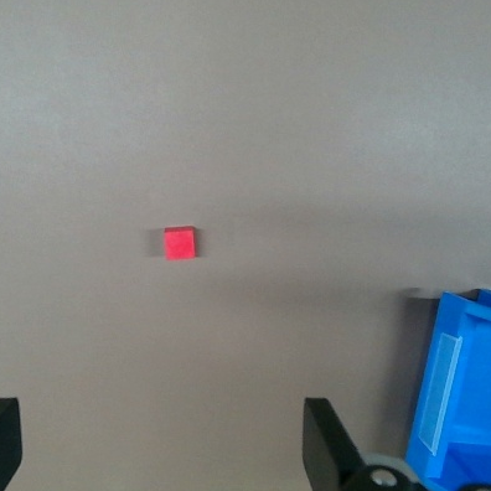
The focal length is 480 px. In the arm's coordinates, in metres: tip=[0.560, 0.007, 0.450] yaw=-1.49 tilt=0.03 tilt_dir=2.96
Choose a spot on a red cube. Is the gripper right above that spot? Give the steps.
Red cube: pixel (180, 237)
Spot straight below the gripper: (187, 260)
Offset right in the picture: about -0.008 m
Offset up in the picture: about 0.028 m
Picture right, in the arm's axes = (cos(yaw), sin(yaw)) = (cos(-1.49), sin(-1.49)) = (0.081, -0.997)
Picture up, in the arm's axes = (-sin(yaw), cos(yaw)) = (0.997, 0.081)
Move = offset right * picture right + offset up * picture up = -0.008 * (0.081, -0.997) + 0.028 * (0.997, 0.081) = (0.027, 0.010) m
Target = tip + move = (0.560, 0.007) + (0.027, 0.010) = (0.587, 0.017) m
Distance to move = sqrt(0.027^2 + 0.010^2) = 0.029 m
Lined up (within 0.02 m)? 0.029 >= 0.02, so no
